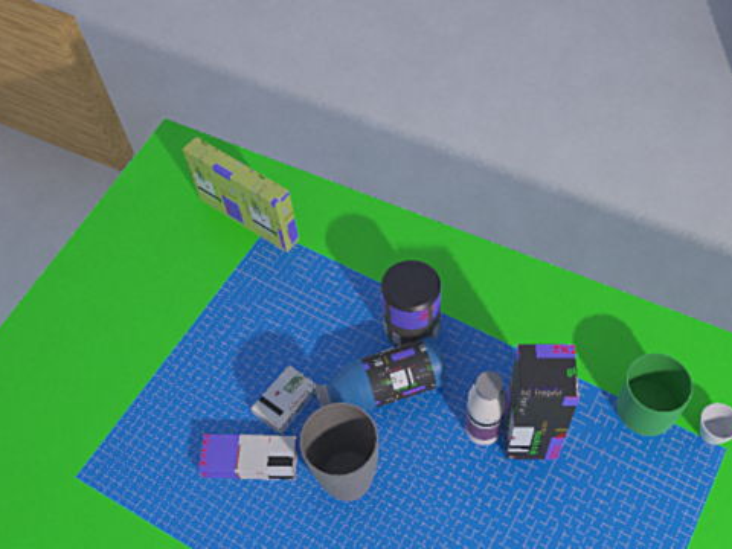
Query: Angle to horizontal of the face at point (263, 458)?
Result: approximately 0 degrees
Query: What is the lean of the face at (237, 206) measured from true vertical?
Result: approximately 0 degrees
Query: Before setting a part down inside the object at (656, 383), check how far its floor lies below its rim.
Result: approximately 71 mm
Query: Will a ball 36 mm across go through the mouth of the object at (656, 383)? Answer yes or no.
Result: yes
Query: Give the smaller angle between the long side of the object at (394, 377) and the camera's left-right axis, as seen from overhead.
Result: approximately 18 degrees
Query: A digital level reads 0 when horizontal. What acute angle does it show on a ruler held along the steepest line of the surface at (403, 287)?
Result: approximately 0 degrees
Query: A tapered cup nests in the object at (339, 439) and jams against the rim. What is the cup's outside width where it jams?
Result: approximately 81 mm
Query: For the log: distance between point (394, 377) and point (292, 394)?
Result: approximately 136 mm
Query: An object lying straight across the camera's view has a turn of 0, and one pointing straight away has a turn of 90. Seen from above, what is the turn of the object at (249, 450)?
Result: approximately 3 degrees
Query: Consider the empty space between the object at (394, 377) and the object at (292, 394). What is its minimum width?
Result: approximately 11 mm
